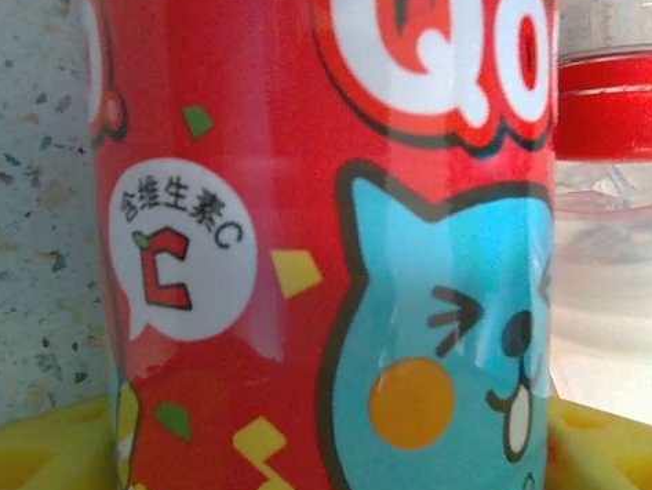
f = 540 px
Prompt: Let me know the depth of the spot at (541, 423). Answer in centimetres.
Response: 6.2 cm

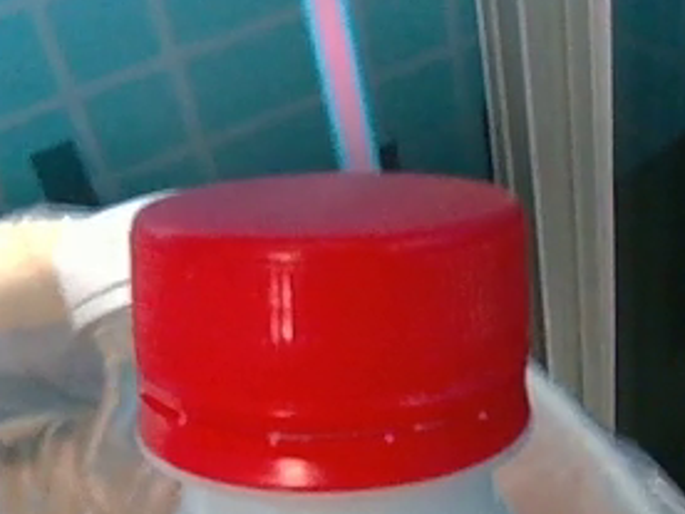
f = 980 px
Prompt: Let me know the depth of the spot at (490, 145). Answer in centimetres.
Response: 42.1 cm

